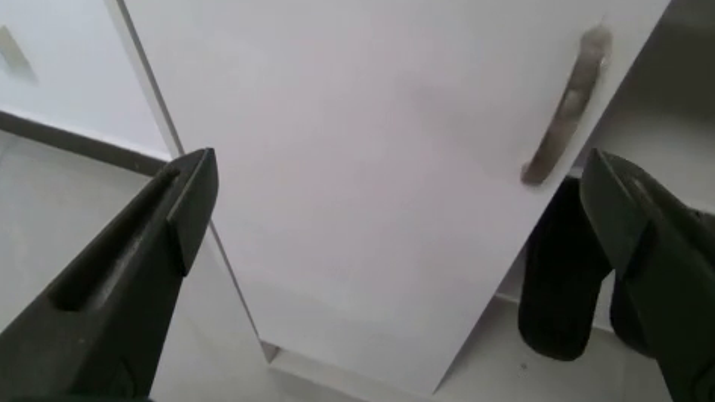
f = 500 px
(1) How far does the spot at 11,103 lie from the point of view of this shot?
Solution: Depth: 43.9 inches.
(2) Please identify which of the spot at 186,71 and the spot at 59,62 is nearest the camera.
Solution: That would be the spot at 186,71.
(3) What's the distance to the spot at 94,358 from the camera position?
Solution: The depth is 3.0 inches.
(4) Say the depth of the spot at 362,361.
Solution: The depth is 29.3 inches.
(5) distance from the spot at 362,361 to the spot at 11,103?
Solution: ~38.2 inches
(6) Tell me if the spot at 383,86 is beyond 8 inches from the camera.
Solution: Yep.
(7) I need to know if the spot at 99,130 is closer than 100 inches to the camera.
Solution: Yep.
